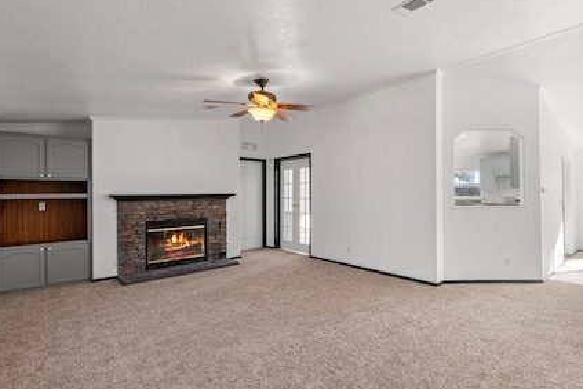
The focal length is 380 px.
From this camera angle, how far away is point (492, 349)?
282 cm

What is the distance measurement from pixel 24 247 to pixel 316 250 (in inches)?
171

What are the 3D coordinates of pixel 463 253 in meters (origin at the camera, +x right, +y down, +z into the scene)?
(2.30, 0.78, 4.86)

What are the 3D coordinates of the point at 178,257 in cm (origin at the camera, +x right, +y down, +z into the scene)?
(-186, 106, 673)

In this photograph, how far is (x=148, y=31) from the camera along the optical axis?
133 inches

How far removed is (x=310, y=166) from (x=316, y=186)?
16.7 inches

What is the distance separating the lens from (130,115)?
6585 mm

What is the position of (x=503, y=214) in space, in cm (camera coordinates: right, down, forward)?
(284, 27, 481)

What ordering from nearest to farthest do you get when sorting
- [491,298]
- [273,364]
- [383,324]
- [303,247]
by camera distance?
[273,364], [383,324], [491,298], [303,247]

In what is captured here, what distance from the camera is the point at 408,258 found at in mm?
5094

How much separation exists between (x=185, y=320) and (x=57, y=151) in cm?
373

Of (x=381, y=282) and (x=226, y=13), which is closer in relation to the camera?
(x=226, y=13)

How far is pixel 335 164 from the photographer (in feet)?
21.3

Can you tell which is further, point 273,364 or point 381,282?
point 381,282

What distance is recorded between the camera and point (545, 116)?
528cm

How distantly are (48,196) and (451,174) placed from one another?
581 centimetres

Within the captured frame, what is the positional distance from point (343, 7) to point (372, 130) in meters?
2.93

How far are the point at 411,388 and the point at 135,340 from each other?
2393 millimetres

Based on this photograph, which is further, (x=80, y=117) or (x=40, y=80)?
(x=80, y=117)

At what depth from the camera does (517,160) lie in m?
4.83

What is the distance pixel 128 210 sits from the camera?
6.45 m

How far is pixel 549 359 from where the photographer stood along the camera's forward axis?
260 cm

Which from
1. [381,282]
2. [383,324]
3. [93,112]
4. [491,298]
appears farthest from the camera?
[93,112]
